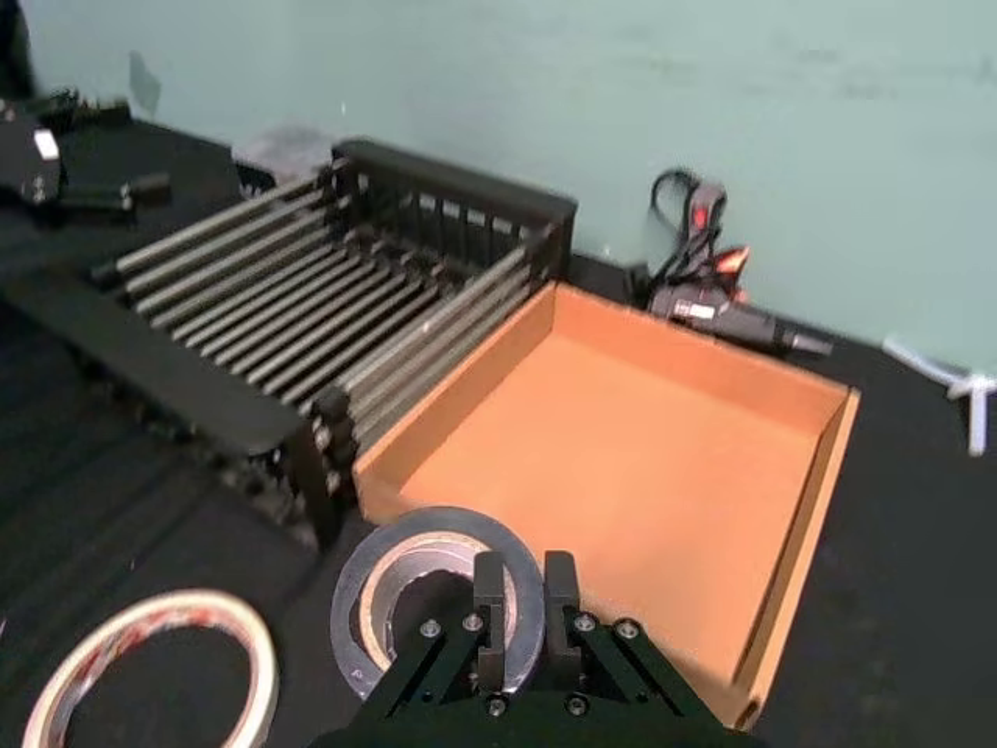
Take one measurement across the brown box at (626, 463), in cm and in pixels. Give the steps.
Actual span: about 20.0 cm
Edges: (460, 368), (807, 567)
Apparent span = sqrt((807 - 460)^2 + (567 - 368)^2) = 400 px
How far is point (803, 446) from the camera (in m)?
0.37
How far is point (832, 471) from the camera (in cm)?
30.3
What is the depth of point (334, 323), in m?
0.43
